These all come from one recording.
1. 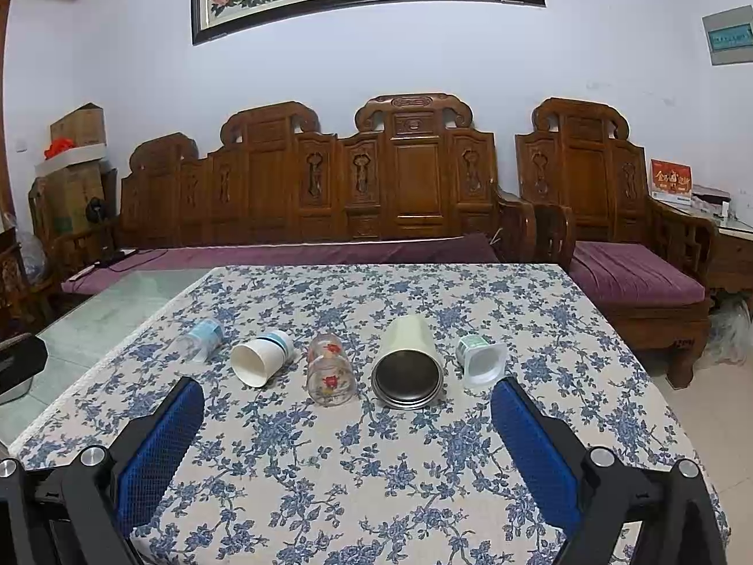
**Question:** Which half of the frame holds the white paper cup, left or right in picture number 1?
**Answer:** left

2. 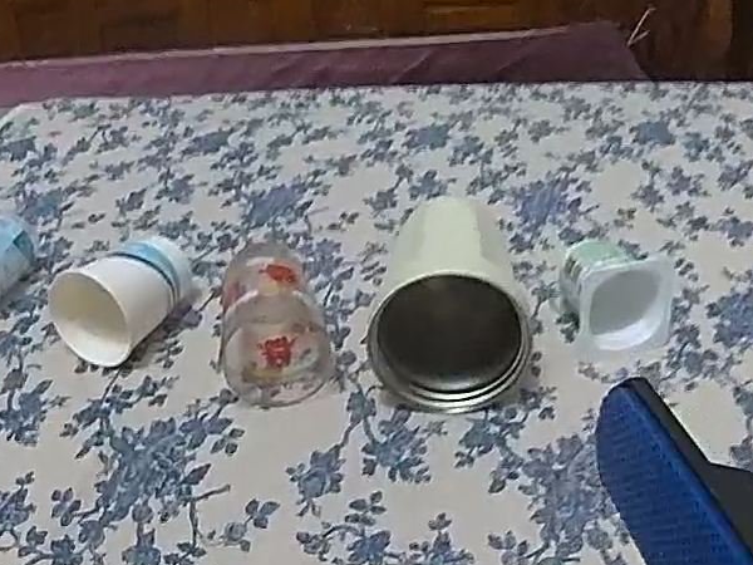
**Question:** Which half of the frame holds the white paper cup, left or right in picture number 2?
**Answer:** left

